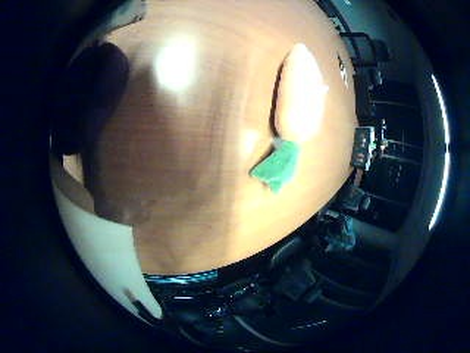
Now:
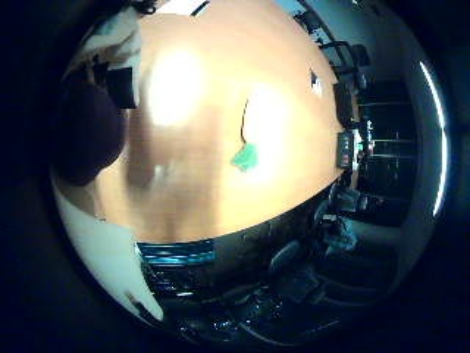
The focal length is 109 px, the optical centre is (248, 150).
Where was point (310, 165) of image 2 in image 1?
[334, 165]
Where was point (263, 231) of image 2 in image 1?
hidden
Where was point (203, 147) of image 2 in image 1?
[198, 147]
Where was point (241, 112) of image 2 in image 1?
[271, 84]
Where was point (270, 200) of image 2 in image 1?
[293, 214]
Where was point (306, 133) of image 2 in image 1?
[336, 126]
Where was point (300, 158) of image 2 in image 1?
[328, 157]
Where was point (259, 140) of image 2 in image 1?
[293, 134]
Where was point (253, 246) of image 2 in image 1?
hidden
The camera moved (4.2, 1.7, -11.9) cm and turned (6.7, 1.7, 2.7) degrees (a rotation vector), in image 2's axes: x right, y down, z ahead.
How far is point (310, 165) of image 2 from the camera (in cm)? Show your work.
Same point in image 1: (334, 165)
Lens distortion: too large to triangulate
Depth ≈ 50.3 cm
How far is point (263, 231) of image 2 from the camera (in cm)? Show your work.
Same point in image 1: hidden, so can't triangulate
Depth ≈ 139.1 cm
